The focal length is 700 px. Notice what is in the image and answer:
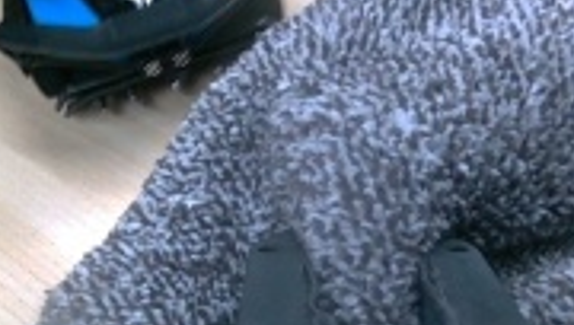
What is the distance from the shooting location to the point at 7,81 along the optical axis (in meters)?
0.194

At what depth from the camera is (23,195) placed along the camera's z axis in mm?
171

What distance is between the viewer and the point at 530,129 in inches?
3.58

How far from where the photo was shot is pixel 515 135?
0.091 metres

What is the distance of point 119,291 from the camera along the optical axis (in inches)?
3.85

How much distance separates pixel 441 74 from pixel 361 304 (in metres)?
0.034

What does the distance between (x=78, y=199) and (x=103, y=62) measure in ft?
0.123

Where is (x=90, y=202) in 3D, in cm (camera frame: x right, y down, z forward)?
(-4.7, 1.0, 16.7)

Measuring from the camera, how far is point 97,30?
0.152 meters

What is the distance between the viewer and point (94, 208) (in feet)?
0.546

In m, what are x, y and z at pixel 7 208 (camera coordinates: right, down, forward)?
(-0.068, 0.012, 0.170)

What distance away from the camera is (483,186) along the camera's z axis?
9.0 centimetres

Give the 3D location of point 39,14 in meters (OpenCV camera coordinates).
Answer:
(-0.056, -0.033, 0.163)

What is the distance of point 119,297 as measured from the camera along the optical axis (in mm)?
98

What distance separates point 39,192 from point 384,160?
10.9 centimetres
